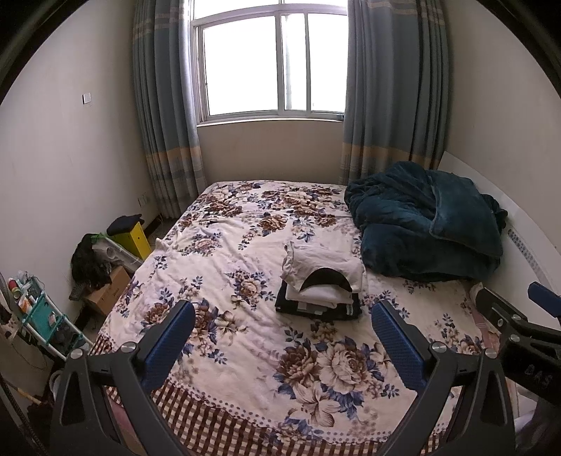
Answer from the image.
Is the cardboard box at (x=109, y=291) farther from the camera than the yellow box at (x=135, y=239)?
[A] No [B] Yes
[A] No
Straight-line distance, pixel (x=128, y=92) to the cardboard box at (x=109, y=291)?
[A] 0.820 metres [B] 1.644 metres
[B] 1.644 metres
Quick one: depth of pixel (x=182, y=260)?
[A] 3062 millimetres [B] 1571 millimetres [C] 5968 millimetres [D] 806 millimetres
[D] 806 millimetres
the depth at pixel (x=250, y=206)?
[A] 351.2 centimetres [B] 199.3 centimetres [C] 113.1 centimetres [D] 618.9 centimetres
[C] 113.1 centimetres
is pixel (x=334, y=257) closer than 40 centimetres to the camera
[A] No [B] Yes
[A] No
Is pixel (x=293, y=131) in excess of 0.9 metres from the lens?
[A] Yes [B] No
[A] Yes
